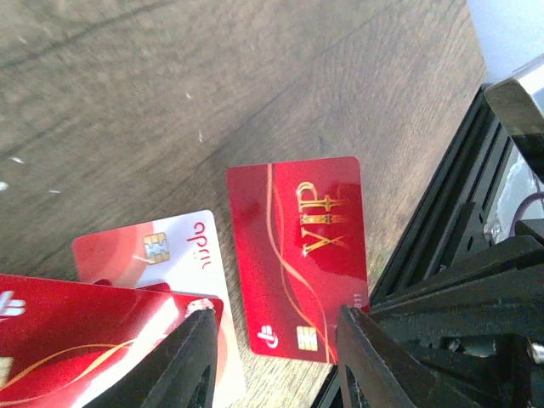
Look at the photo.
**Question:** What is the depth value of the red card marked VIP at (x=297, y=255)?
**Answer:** It's 13.2 centimetres away.

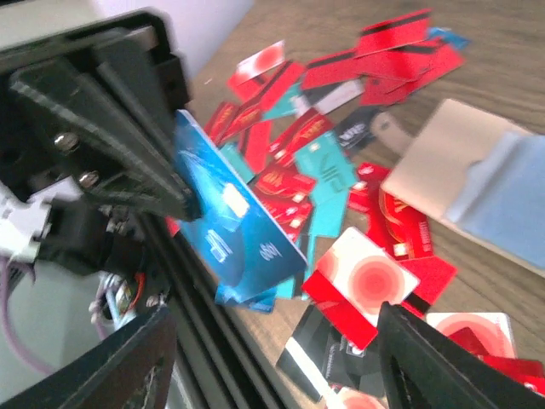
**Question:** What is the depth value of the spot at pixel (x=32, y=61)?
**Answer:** It's 12.3 centimetres away.

